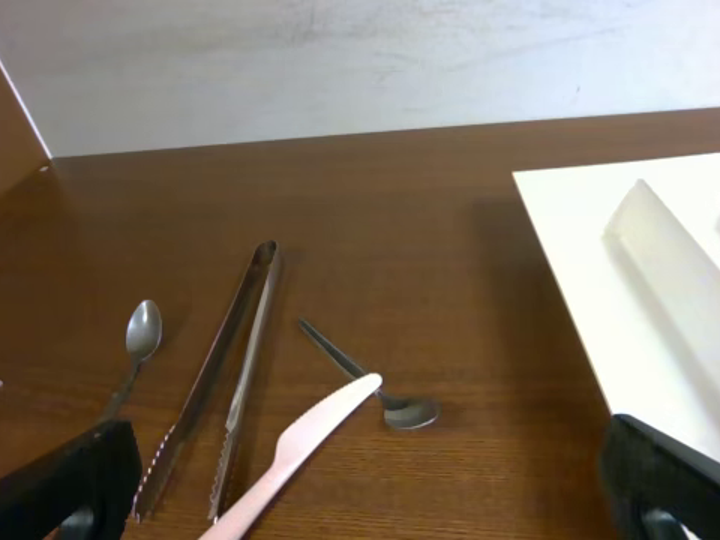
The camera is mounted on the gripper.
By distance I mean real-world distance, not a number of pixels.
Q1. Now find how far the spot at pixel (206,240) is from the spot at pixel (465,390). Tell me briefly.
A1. My estimate is 286 mm.

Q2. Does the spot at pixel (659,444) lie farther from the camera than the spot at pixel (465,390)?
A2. No.

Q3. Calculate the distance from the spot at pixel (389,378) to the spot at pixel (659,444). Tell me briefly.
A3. Roughly 233 mm in a straight line.

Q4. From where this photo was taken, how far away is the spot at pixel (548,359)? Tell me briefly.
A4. It's about 299 mm away.

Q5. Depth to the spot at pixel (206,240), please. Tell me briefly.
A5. Approximately 460 mm.

